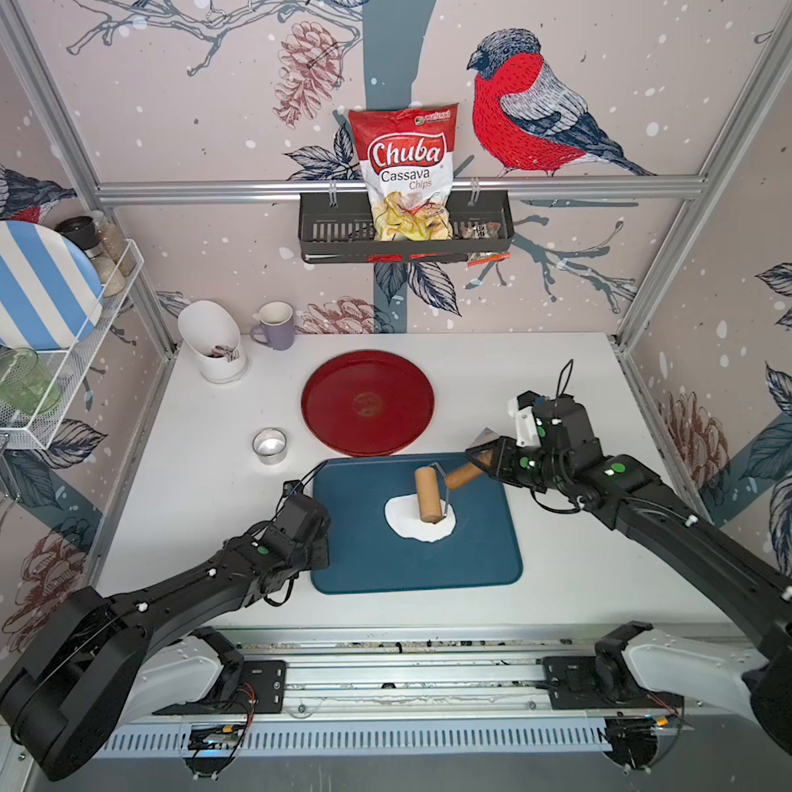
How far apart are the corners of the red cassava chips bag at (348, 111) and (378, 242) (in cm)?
21.9
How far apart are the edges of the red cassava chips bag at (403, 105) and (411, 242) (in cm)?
22.1
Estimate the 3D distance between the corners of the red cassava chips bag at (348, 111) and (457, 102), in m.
0.18
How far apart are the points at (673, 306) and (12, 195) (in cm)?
130.9
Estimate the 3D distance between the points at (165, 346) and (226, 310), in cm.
26.7
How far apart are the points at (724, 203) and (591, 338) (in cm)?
40.1
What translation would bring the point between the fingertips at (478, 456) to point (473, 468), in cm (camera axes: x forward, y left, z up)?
-2.6, 1.3, -1.7
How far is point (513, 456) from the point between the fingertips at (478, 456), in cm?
10.5
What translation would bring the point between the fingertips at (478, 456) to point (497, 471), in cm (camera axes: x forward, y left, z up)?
-11.2, -0.4, -0.5
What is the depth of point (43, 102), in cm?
80.6
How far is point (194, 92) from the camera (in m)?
0.83
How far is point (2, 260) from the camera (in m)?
0.72
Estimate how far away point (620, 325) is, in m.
1.25
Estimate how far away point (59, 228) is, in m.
0.80
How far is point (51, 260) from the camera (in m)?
0.77
